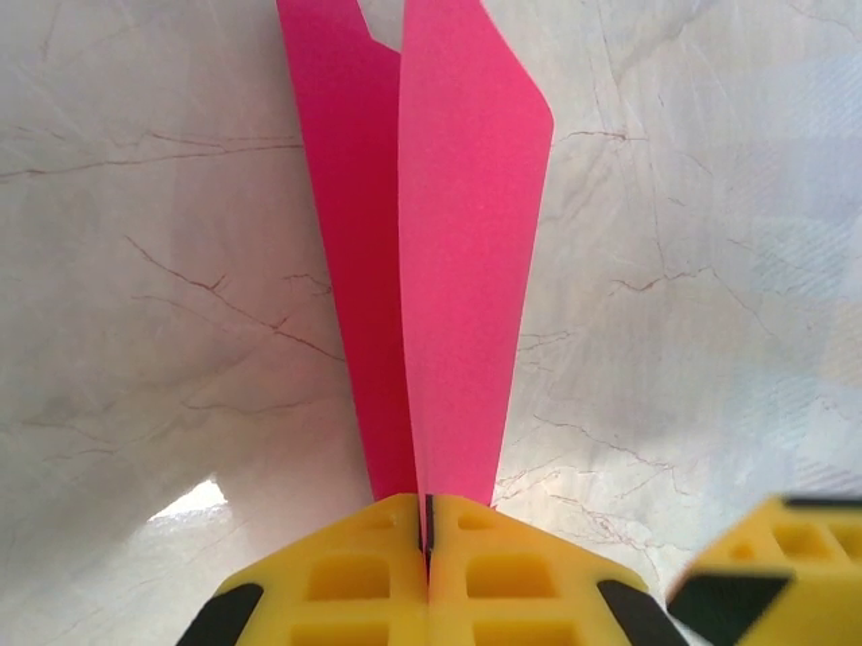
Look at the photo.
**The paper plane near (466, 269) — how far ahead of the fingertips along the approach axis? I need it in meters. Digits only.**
0.057

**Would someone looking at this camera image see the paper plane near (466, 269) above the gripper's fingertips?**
yes

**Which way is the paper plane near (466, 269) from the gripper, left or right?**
right

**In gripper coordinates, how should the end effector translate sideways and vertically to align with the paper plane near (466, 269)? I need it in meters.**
0.010 to the right; 0.027 up

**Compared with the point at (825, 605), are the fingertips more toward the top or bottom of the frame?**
top

